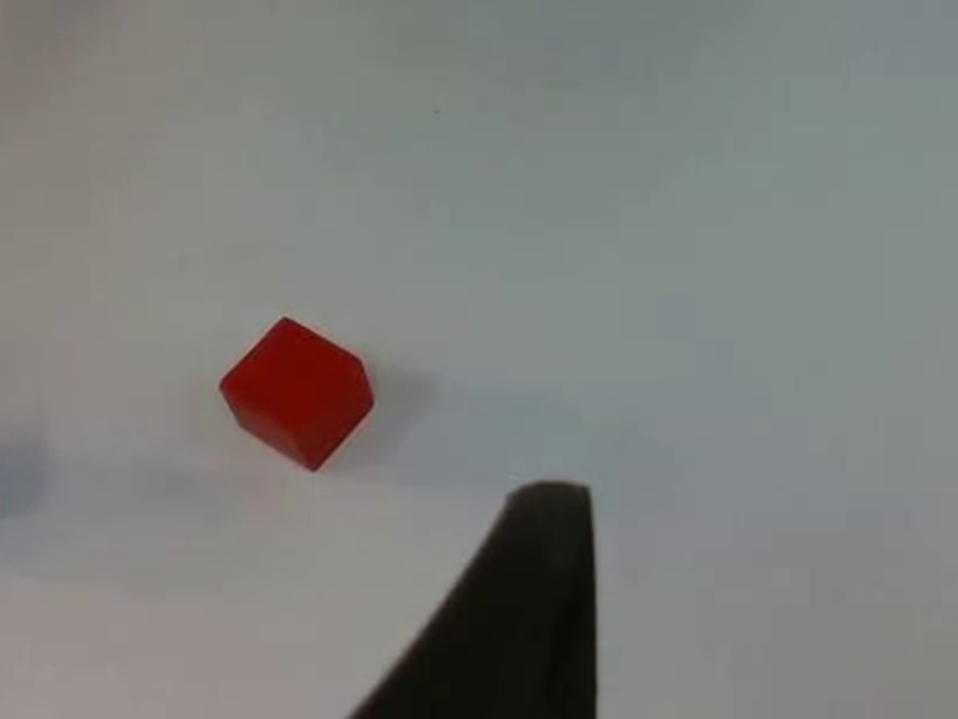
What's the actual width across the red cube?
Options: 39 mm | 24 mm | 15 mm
39 mm
